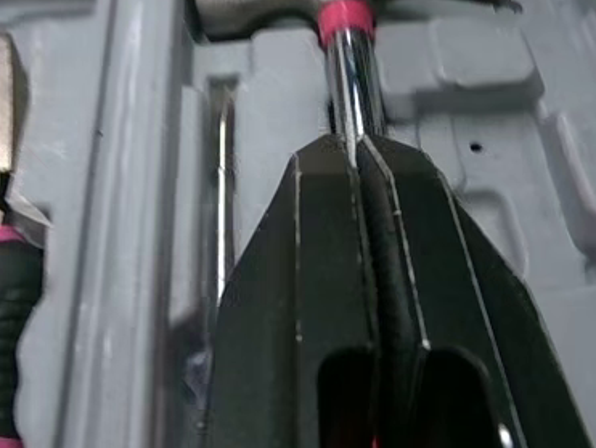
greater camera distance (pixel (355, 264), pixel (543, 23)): Pixel (543, 23)
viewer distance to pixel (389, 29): 0.14 metres
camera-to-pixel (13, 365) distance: 0.11 metres
